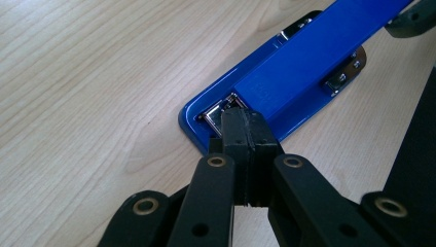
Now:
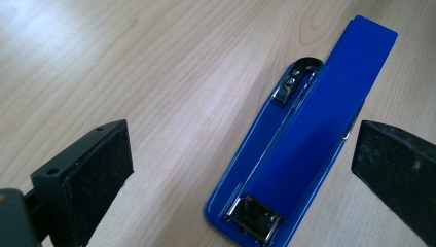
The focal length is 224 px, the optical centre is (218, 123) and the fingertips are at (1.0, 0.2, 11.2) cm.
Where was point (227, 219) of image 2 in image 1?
[201, 121]
